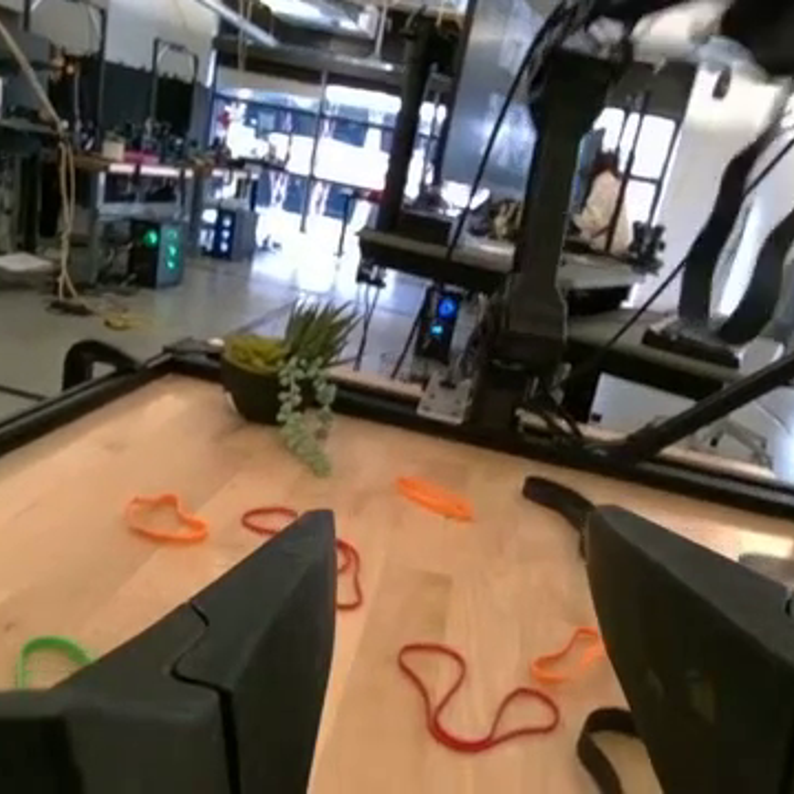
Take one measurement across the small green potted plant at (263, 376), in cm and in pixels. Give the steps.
True size ≈ 10.9 cm
Edges: (221, 369), (333, 390)
Apparent size = sqrt((333 - 221)^2 + (390 - 369)^2) = 114 px
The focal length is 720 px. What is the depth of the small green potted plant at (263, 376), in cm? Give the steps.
Depth = focal length * true size / apparent size = 720 * 10.9 / 114 = 68.8 cm
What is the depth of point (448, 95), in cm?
122.4
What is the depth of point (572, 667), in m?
0.42
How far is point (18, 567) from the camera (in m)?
0.41
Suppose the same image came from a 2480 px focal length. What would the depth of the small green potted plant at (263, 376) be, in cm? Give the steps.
Depth = focal length * true size / apparent size = 2480 * 10.9 / 114 = 237.1 cm
